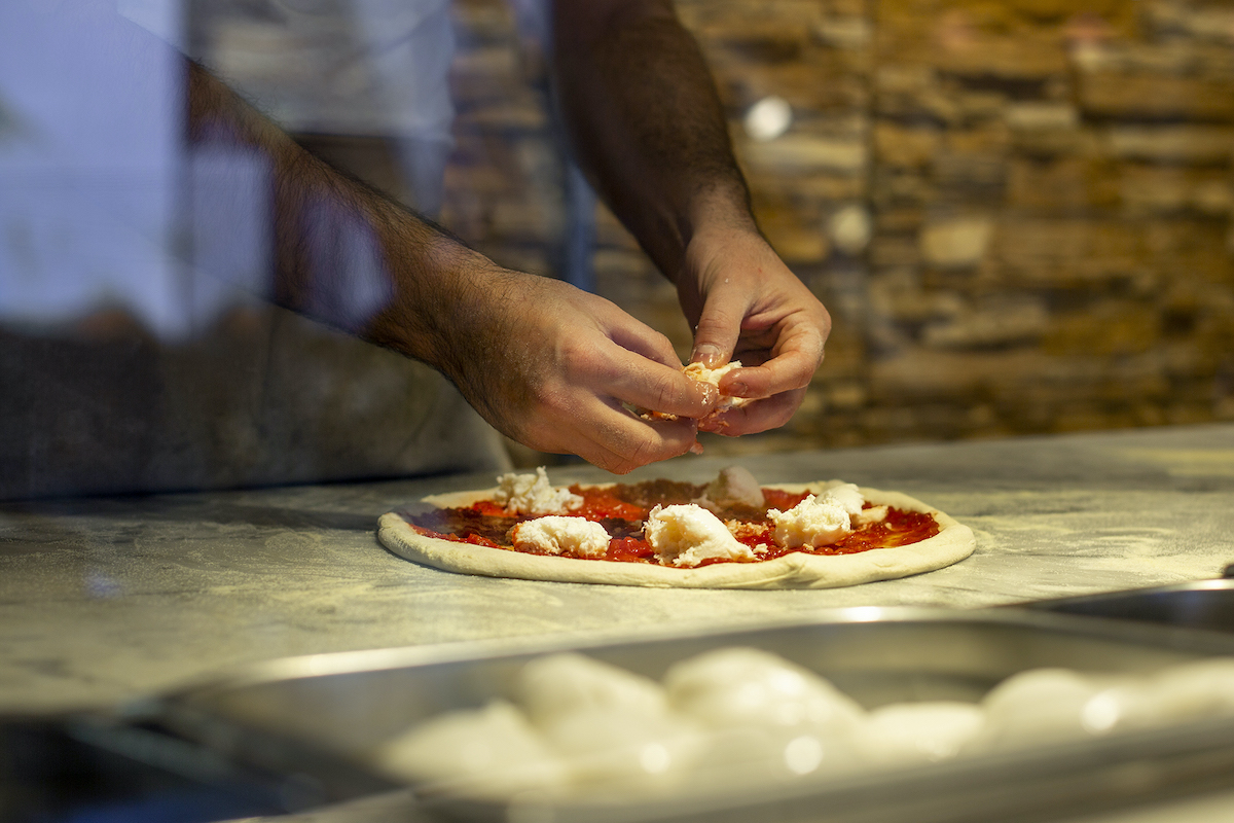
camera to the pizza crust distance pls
Estimated at 78.7cm.

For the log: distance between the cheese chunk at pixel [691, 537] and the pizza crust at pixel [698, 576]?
It's about 3.4cm.

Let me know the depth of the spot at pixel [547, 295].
Around 87.5cm.

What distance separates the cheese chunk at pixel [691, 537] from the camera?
Approximately 81.6cm.

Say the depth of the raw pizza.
Depth: 81.9cm.

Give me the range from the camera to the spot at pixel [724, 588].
I'd say 78.6cm.

